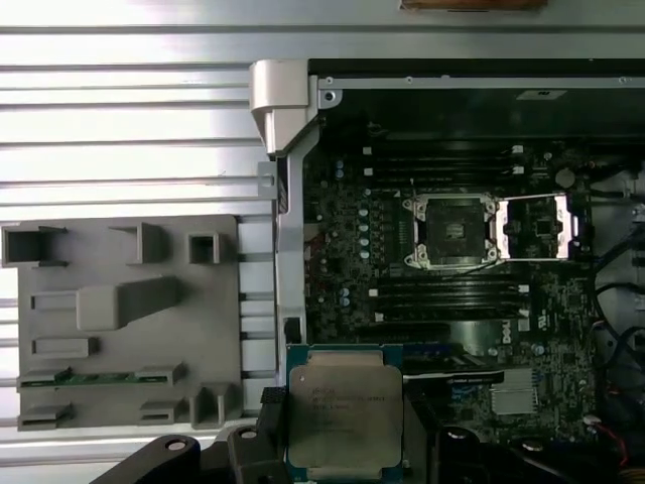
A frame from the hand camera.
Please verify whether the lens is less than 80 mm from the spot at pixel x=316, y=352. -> no
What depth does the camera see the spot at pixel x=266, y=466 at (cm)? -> 9.3 cm
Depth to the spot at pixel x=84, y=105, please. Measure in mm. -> 410 mm
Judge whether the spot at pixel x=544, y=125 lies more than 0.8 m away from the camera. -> no
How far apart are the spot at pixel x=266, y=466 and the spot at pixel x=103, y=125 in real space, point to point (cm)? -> 42.0 cm
